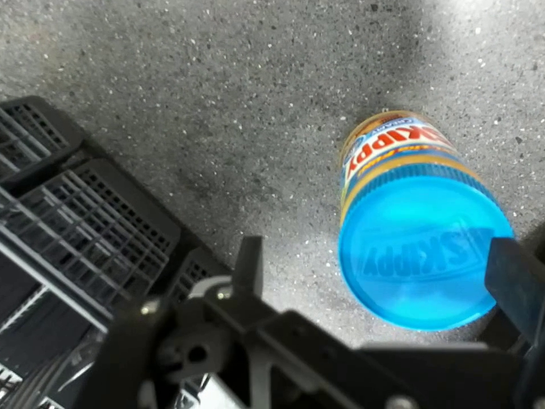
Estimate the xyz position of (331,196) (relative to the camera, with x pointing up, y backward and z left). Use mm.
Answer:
(6, -307, -44)

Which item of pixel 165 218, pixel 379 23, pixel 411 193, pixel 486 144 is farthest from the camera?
pixel 165 218

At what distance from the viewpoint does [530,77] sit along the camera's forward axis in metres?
0.255

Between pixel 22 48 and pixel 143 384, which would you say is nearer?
pixel 143 384

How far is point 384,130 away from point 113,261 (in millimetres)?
178

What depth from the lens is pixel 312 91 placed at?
0.278 metres

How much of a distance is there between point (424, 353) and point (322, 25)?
0.221 metres

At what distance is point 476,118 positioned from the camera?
0.271 meters

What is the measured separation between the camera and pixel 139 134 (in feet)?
1.008

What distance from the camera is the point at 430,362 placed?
0.090 metres

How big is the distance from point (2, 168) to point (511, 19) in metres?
0.307

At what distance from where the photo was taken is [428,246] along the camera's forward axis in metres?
0.164

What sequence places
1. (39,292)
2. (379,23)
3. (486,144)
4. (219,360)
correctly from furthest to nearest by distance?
(486,144) → (379,23) → (39,292) → (219,360)

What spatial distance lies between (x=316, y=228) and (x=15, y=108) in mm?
221

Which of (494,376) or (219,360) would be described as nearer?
(494,376)

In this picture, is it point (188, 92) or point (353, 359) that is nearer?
point (353, 359)

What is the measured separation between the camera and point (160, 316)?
105 millimetres

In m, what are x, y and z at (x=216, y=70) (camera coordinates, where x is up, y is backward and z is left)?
(0.089, -0.281, 0.037)

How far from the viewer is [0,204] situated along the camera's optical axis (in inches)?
8.86

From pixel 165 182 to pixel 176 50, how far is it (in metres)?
0.097

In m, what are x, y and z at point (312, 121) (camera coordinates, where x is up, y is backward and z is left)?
(0.057, -0.286, -0.028)

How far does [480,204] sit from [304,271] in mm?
199

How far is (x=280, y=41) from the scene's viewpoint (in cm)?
26.7
